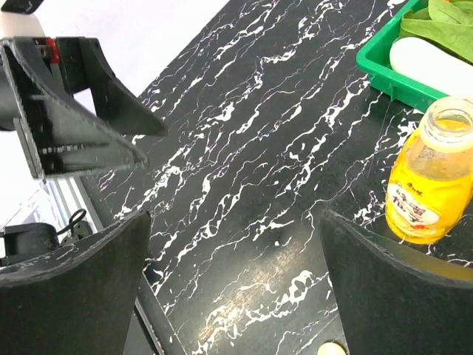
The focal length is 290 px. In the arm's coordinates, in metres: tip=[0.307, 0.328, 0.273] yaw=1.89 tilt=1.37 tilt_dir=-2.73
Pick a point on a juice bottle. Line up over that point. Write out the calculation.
Juice bottle: pixel (429, 191)
Spot straight below the gripper: (325, 282)
Offset right in the picture ≈ 0.107 m
Offset up in the picture ≈ 0.034 m
Picture right, in the arm's axes = (cos(yaw), sin(yaw)) = (cos(1.89), sin(1.89)) = (-0.314, 0.949)
Picture up, in the arm's axes = (-sin(yaw), cos(yaw)) = (-0.949, -0.314)
Move = offset right × picture right + offset up × picture up = 0.107 × (-0.314, 0.949) + 0.034 × (-0.949, -0.314) = (-0.066, 0.091) m
Goal = tip + move = (0.307, 0.328) + (-0.066, 0.091) = (0.241, 0.419) m
Length of the move = √((-0.066)² + 0.091²) = 0.112 m
Lined up before the move (within 0.02 m)? 0.112 ≥ 0.02, so no
